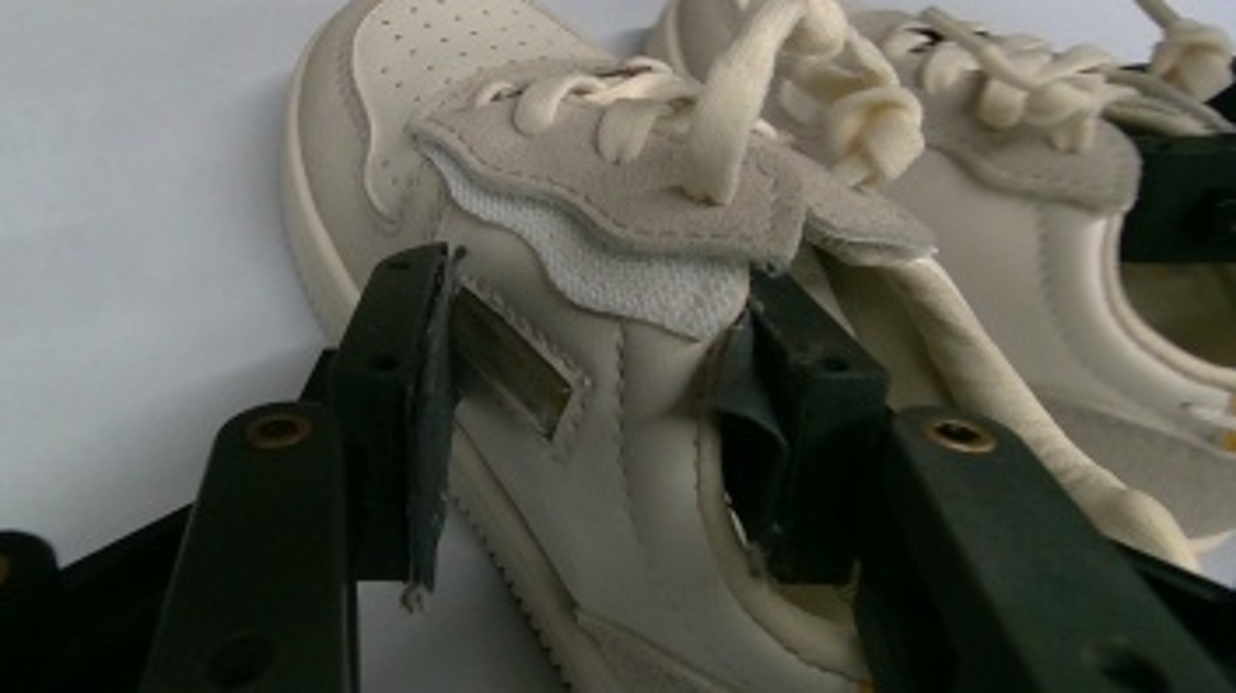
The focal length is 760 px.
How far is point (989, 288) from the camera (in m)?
0.120
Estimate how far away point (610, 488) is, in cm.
8.3
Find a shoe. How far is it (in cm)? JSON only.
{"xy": [488, 141], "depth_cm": 9.3}
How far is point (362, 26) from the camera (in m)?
0.128
